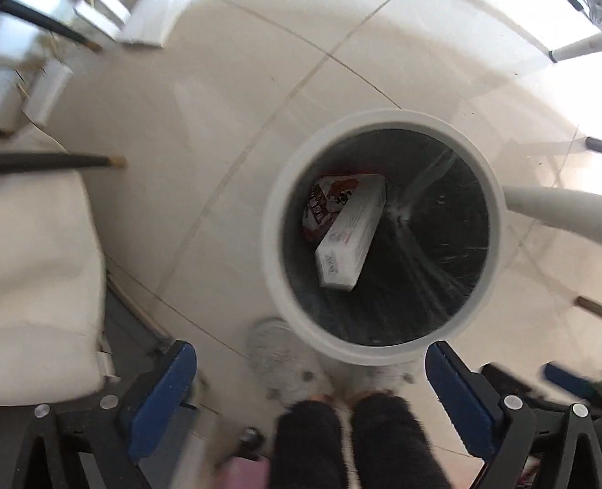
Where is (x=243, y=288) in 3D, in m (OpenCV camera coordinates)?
(-0.117, 0.088, 0.550)

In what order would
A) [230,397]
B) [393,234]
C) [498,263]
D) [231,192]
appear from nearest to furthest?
[498,263], [393,234], [231,192], [230,397]

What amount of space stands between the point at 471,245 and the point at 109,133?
0.70 m

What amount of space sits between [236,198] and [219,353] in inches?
13.68

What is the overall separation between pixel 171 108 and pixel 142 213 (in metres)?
0.23

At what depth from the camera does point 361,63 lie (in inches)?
17.91

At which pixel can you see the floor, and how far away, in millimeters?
(216,112), 479 millimeters

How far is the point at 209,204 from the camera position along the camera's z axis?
516 millimetres

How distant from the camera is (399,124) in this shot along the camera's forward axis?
0.809 ft

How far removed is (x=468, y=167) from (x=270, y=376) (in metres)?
0.53

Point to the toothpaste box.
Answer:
(352, 234)

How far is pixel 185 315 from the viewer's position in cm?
56.4

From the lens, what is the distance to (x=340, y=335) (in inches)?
10.61

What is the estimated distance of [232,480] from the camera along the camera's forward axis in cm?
43.5

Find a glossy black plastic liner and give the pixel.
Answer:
(443,244)

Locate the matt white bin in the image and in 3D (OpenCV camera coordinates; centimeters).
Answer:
(275, 207), at (-2.3, -3.4, 25.5)

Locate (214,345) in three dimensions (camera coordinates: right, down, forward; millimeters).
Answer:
(-198, 224, 579)

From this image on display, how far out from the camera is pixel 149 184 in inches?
19.97

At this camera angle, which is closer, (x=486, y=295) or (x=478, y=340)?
(x=486, y=295)

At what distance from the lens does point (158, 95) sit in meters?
0.47
